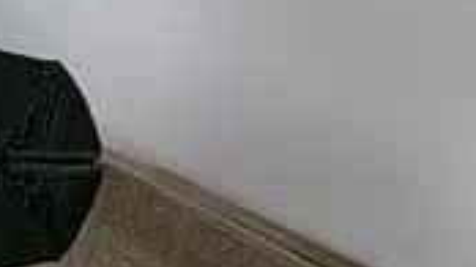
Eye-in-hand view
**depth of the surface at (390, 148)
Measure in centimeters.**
28.3 cm.

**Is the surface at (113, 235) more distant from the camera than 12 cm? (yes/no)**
Yes.

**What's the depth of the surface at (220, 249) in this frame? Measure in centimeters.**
24.8 cm.

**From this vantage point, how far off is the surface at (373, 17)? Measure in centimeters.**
31.8 cm.

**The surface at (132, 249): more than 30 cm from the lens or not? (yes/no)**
No.

